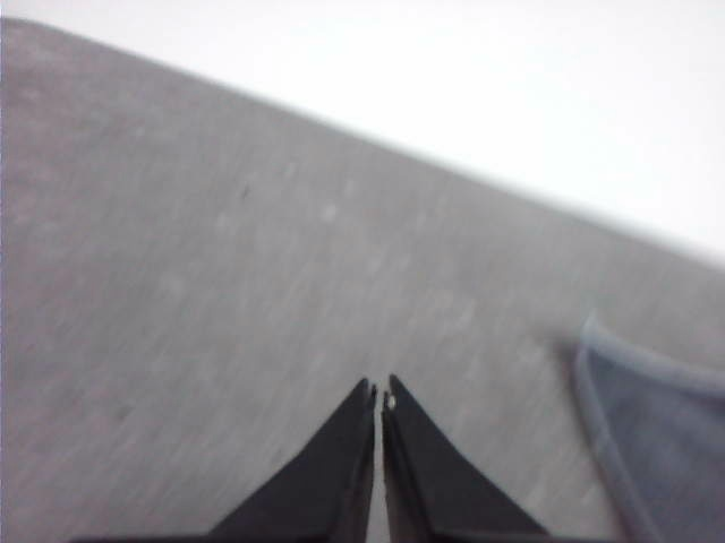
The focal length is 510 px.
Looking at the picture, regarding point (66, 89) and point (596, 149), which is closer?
point (66, 89)

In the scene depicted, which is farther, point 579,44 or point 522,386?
point 579,44

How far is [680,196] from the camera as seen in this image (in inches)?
30.18

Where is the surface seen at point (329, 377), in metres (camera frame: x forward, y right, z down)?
(0.307, -0.029, 0.064)

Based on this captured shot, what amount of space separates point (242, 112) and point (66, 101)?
195mm

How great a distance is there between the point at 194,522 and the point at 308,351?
4.91 inches

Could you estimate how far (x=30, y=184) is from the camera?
0.36 meters

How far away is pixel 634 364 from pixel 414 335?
0.22 m

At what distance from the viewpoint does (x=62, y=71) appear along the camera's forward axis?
54.3 cm

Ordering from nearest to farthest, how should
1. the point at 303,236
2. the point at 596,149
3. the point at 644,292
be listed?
the point at 303,236, the point at 644,292, the point at 596,149

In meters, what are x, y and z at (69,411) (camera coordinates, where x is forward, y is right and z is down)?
(0.232, -0.138, 0.063)

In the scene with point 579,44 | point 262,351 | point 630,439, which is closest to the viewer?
point 262,351

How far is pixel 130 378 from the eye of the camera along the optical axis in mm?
258

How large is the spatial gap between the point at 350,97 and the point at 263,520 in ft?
2.22

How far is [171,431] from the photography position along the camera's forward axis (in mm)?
241

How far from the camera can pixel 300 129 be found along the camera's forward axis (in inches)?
25.91

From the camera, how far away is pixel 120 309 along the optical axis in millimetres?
294

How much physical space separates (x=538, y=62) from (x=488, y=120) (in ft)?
0.30

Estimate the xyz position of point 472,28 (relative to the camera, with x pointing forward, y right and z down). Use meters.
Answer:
(0.647, 0.120, -0.303)

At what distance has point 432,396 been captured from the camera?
0.33 meters

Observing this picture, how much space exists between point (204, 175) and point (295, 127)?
0.22 m

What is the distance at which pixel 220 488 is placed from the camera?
227 millimetres

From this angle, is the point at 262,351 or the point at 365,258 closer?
the point at 262,351
